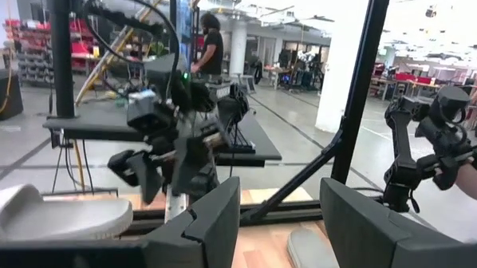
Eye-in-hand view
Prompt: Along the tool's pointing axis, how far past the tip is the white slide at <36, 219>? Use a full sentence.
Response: The remaining forward travel before the fingers are even with the white slide at <36, 219> is 19.7cm.

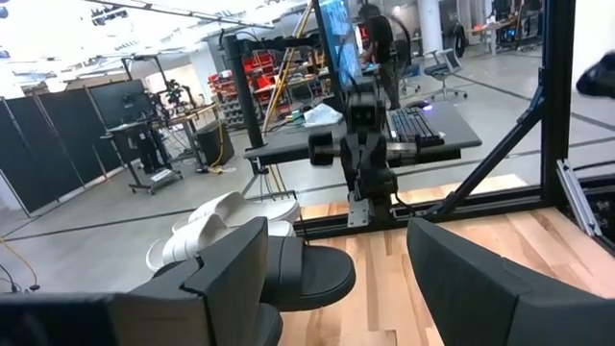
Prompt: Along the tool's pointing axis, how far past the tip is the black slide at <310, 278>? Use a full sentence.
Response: The remaining forward travel before the fingers are even with the black slide at <310, 278> is 22.3cm.

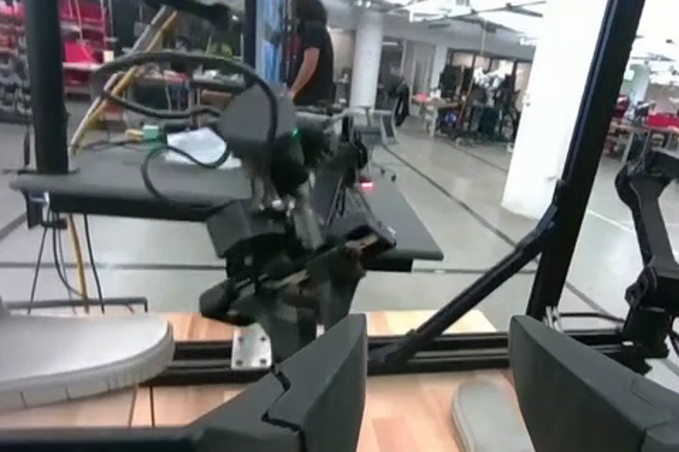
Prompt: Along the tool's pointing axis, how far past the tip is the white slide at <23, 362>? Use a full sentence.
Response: The remaining forward travel before the fingers are even with the white slide at <23, 362> is 18.7cm.

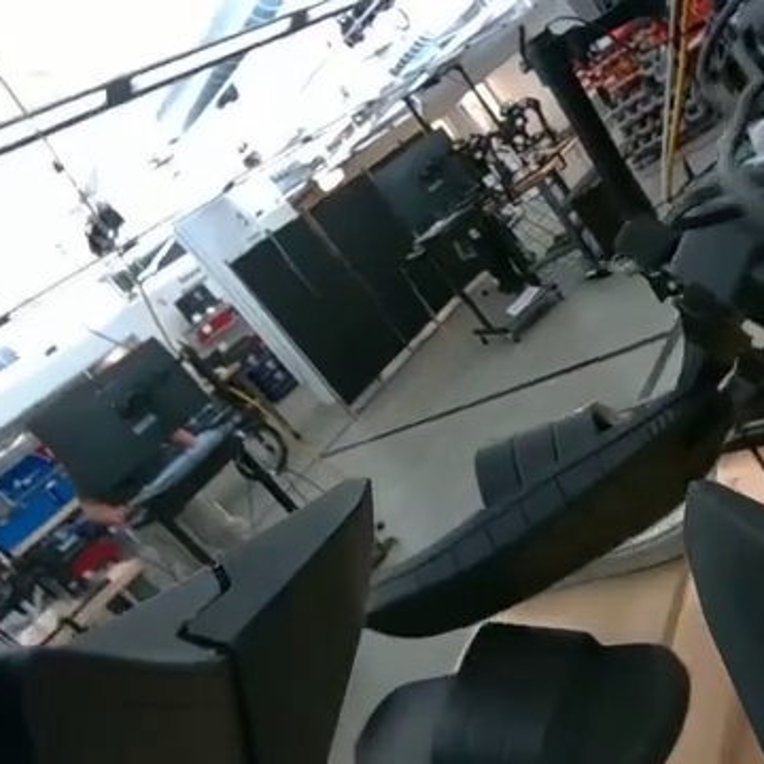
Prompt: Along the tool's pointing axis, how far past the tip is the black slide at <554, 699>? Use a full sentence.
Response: The remaining forward travel before the fingers are even with the black slide at <554, 699> is 22.4cm.

